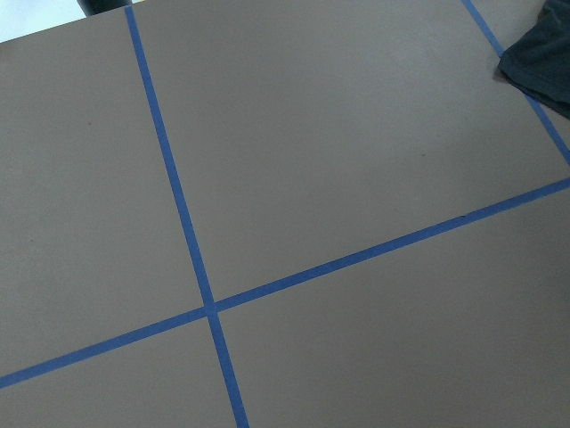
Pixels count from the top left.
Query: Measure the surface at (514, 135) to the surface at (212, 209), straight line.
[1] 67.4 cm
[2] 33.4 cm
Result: [2] 33.4 cm
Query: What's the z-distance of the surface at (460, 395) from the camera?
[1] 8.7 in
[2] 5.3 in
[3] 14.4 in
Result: [3] 14.4 in
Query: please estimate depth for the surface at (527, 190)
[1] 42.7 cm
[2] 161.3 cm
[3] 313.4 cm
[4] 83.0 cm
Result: [1] 42.7 cm
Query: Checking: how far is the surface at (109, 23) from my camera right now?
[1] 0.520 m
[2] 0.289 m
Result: [1] 0.520 m
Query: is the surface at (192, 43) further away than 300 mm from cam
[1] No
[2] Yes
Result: [2] Yes
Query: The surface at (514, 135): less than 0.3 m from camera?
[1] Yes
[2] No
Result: [2] No
